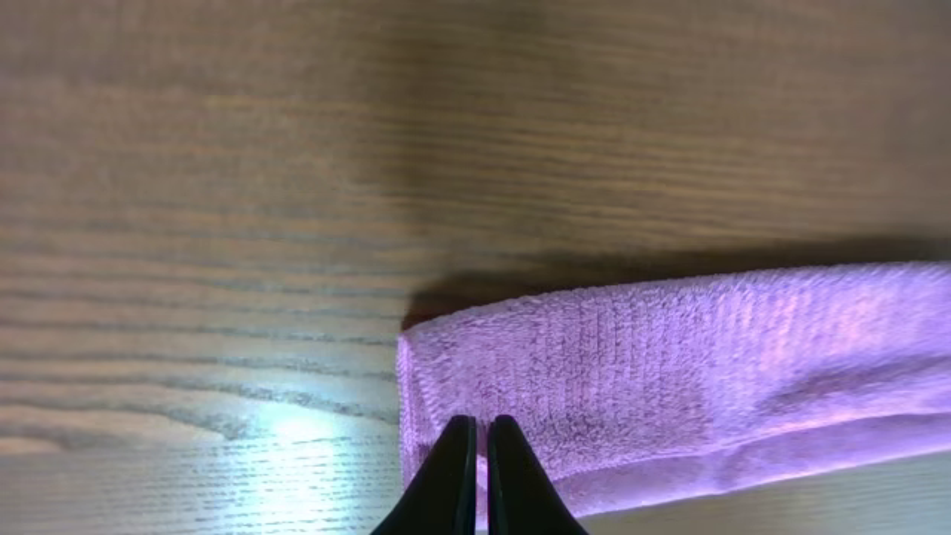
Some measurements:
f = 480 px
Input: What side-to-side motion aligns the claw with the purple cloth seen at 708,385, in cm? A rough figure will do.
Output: 11 cm to the right.
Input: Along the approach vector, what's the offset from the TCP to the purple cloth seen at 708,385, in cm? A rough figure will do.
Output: The purple cloth seen at 708,385 is 11 cm ahead.
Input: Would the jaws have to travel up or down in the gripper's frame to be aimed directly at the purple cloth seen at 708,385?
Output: Shift down.
